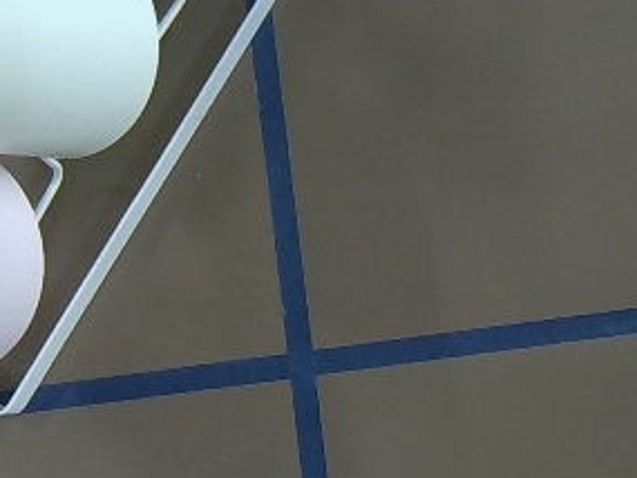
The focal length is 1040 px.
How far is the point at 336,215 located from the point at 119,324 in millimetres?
94

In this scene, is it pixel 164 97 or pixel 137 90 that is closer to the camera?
pixel 137 90

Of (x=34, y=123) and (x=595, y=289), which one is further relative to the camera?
(x=595, y=289)

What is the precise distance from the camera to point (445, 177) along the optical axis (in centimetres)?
40.7

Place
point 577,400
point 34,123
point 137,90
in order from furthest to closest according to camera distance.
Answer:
point 577,400 > point 137,90 > point 34,123

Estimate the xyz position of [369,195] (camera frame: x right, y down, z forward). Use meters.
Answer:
(0.020, -0.017, 0.410)

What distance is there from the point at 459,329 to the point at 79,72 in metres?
0.172

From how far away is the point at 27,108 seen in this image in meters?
0.299

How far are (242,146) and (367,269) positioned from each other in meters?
0.070

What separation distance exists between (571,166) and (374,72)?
86 millimetres

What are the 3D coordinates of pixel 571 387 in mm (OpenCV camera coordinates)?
(97, 57, 389)

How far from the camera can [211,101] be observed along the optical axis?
1.386 ft

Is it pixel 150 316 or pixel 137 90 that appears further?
pixel 150 316

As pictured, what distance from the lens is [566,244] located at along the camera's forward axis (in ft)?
1.303

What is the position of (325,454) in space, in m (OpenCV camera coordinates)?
(0.003, 0.083, 0.398)

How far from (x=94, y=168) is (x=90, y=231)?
0.081 ft

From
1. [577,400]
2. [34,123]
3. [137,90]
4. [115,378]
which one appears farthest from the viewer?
[115,378]

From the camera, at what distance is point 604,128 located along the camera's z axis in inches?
15.81

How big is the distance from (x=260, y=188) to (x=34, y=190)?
8.7cm

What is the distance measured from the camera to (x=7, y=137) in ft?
0.997

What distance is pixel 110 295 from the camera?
1.372ft

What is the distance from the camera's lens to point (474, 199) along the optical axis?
40.4cm

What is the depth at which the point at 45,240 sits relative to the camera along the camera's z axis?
0.423 metres
